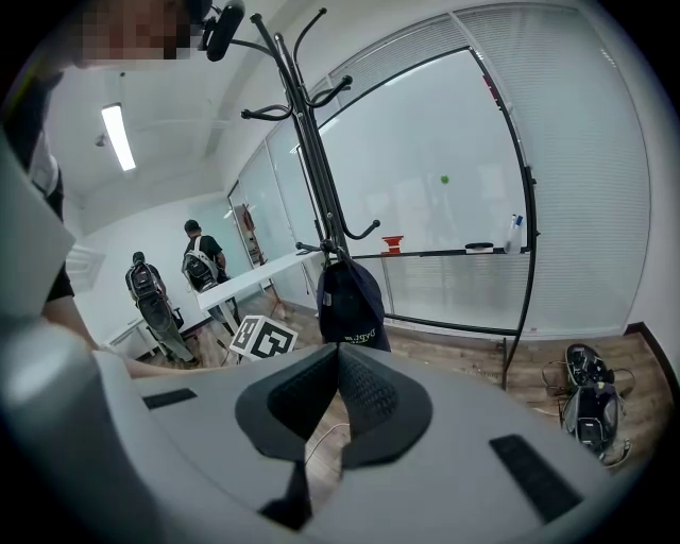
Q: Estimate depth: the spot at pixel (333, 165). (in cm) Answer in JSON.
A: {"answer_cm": 88.7}
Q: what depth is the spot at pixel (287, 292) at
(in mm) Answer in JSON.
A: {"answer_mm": 2504}
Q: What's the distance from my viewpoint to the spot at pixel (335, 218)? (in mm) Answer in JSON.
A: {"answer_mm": 346}
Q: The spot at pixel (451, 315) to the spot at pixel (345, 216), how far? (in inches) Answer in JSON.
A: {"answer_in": 41.2}
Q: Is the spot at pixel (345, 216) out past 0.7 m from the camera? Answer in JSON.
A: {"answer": true}
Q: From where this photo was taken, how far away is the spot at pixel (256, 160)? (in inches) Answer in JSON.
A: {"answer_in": 73.3}
